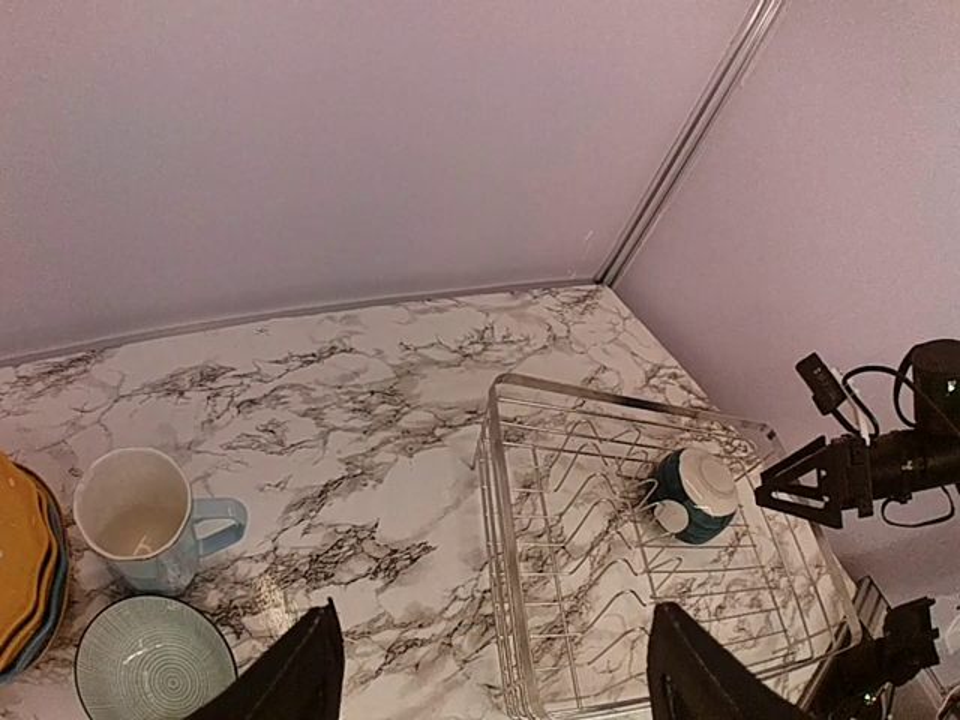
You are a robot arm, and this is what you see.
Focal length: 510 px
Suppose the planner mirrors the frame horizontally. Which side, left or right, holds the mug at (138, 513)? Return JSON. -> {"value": "right"}
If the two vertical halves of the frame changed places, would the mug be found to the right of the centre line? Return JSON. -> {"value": "yes"}
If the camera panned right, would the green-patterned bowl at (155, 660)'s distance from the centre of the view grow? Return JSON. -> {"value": "yes"}
